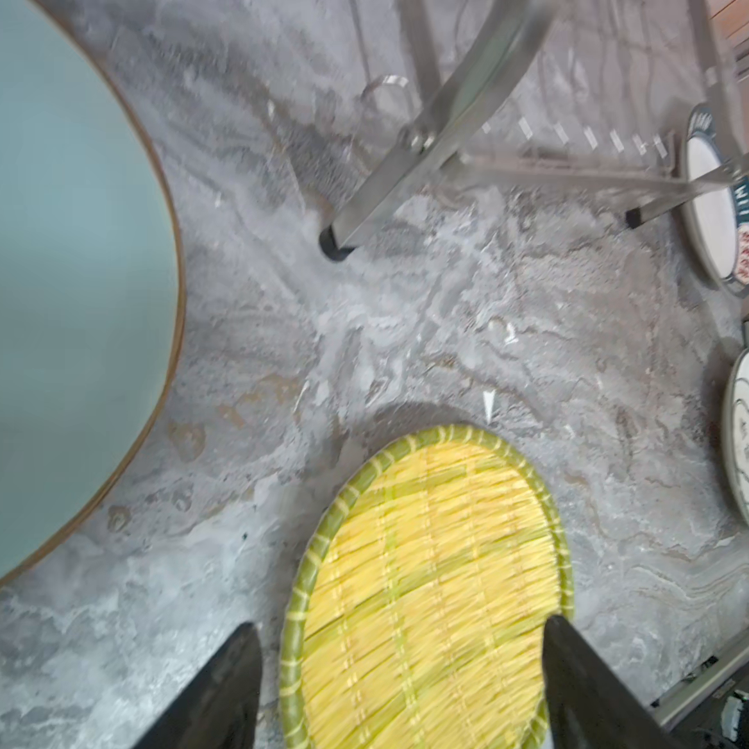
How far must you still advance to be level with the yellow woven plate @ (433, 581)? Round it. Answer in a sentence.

Along where the gripper points, the separation between its tips and the yellow woven plate @ (433, 581) is 0.10 m.

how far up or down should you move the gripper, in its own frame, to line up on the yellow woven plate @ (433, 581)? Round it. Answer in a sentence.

For the arm to point straight at the yellow woven plate @ (433, 581), its up/down shift in the gripper's frame is 0.09 m down.

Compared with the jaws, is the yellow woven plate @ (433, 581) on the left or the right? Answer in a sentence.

Compared with the jaws, the yellow woven plate @ (433, 581) is off to the right.

